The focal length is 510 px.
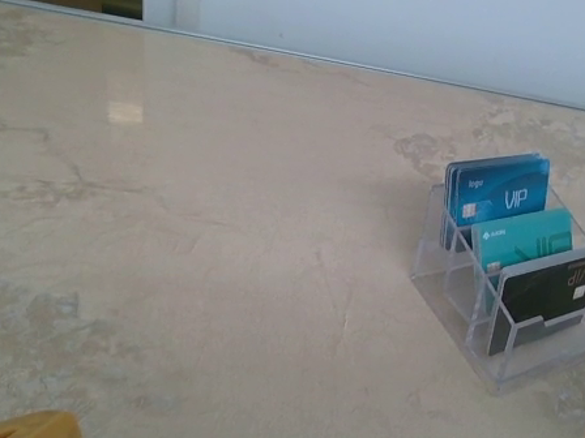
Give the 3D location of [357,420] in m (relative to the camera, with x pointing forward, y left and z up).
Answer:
(0.262, -0.034, -0.106)

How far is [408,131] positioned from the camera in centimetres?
49.2

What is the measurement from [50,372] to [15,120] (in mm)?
219

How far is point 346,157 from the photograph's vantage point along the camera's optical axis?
43.9 cm

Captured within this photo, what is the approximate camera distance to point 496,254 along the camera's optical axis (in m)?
0.306

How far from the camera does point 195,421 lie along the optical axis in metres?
0.247

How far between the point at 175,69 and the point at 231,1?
0.183 meters

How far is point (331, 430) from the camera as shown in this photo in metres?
0.255

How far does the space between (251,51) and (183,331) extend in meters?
0.358

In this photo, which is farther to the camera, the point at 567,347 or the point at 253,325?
the point at 567,347

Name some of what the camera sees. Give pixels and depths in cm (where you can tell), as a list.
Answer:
- glossy blue card (500, 200): 33.3 cm
- teal card (524, 245): 31.6 cm
- dark card (546, 297): 30.2 cm
- clear stepped acrylic stand (566, 343)

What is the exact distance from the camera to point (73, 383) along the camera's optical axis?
0.251m

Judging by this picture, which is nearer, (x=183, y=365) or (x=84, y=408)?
(x=84, y=408)

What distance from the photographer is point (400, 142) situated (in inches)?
18.61

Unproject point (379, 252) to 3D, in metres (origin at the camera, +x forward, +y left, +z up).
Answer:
(0.360, -0.062, -0.024)

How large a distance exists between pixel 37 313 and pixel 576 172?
489mm

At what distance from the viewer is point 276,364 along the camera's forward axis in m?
0.278

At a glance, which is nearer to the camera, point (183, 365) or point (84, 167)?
point (183, 365)
